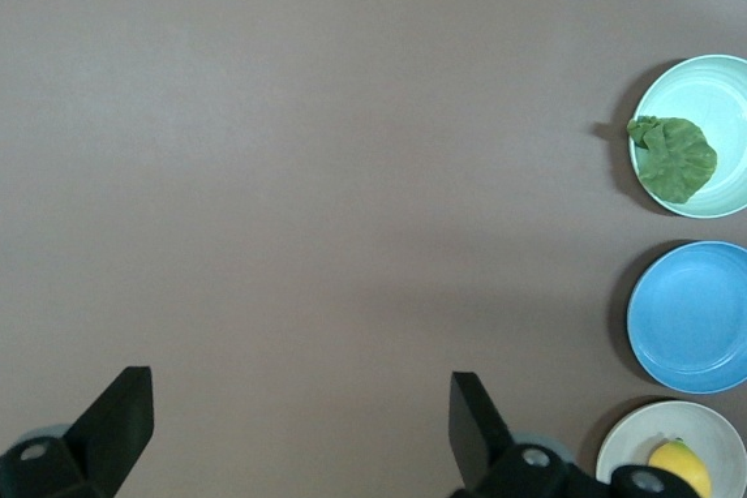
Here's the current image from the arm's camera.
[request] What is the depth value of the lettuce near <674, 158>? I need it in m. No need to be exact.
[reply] approximately 0.62 m
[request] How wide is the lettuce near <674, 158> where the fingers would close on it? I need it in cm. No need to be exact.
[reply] approximately 9 cm
